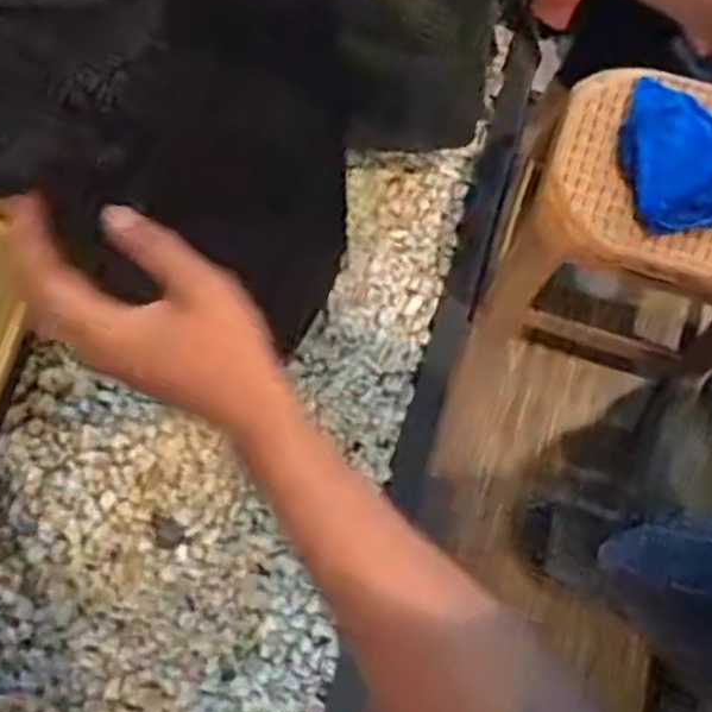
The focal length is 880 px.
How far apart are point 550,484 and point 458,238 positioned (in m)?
0.43

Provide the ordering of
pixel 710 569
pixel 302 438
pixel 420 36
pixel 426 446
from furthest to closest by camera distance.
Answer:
pixel 426 446 → pixel 420 36 → pixel 710 569 → pixel 302 438

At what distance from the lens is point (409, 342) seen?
1448 mm

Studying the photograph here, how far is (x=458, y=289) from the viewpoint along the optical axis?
4.791 feet

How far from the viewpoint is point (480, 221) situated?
147.5 centimetres

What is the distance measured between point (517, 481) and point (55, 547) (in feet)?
2.40

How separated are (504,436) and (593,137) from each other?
565 millimetres

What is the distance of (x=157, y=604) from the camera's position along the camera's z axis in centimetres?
139.7

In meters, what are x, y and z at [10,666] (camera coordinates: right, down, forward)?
(-0.516, 0.462, 1.389)

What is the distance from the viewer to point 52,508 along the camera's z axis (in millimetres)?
1424

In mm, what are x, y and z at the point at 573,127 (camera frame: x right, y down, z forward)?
(272, -285, 1075)

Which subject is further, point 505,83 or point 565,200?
point 505,83

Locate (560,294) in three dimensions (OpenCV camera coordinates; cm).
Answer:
(34.6, -10.5, 147.5)

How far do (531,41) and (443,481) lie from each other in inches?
29.86

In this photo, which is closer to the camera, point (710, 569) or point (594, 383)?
point (710, 569)

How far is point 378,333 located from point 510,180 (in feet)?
1.17

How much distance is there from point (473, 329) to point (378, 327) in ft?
0.53

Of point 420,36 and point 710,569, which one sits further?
point 420,36

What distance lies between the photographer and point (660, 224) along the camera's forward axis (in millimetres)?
1042

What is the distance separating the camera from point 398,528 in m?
0.47

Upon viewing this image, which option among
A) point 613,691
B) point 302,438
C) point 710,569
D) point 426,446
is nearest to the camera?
point 302,438

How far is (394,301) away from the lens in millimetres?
1451

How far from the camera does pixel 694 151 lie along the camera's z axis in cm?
103.8
